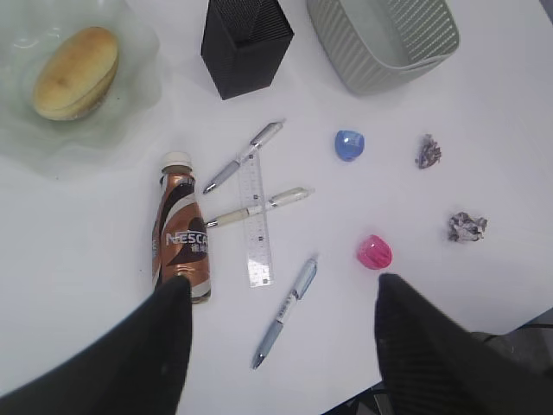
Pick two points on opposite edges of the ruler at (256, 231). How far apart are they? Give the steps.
Physical size ~ 15.6 cm
Edge pixels: (249, 155), (261, 285)
Size in the image = sqrt((261 - 249)**2 + (285 - 155)**2) = 131 px
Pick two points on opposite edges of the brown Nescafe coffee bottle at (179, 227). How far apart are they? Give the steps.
Physical size ~ 5.1 cm
Edge pixels: (154, 228), (205, 227)
Size in the image = sqrt((205 - 154)**2 + (228 - 227)**2) = 51 px
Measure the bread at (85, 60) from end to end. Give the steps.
Physical size ~ 11.6 cm
Edge pixels: (52, 119), (105, 28)
Size in the image = sqrt((105 - 52)**2 + (119 - 28)**2) = 105 px
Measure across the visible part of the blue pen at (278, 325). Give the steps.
Physical size ~ 13.9 cm
Edge pixels: (255, 368), (316, 259)
Size in the image = sqrt((316 - 255)**2 + (368 - 259)**2) = 125 px
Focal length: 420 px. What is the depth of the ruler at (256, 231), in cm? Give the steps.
Depth = focal length * physical size / size in the image = 420 * 15.6 / 131 = 50.0 cm
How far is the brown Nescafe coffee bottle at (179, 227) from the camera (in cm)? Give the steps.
Depth = focal length * physical size / size in the image = 420 * 5.1 / 51 = 42.0 cm
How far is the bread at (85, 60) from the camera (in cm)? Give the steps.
Depth = focal length * physical size / size in the image = 420 * 11.6 / 105 = 46.4 cm
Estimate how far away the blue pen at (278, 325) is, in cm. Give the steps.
Depth = focal length * physical size / size in the image = 420 * 13.9 / 125 = 46.7 cm
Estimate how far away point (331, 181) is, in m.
0.551
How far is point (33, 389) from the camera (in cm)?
6.8
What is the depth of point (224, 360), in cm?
45.3
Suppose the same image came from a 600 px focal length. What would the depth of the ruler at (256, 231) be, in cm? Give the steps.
Depth = focal length * physical size / size in the image = 600 * 15.6 / 131 = 71.5 cm
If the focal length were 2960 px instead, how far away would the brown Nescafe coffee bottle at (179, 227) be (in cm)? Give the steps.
Depth = focal length * physical size / size in the image = 2960 * 5.1 / 51 = 296.0 cm
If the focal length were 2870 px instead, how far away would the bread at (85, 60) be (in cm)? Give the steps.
Depth = focal length * physical size / size in the image = 2870 * 11.6 / 105 = 317.1 cm
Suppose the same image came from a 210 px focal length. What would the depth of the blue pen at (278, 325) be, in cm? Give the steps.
Depth = focal length * physical size / size in the image = 210 * 13.9 / 125 = 23.4 cm
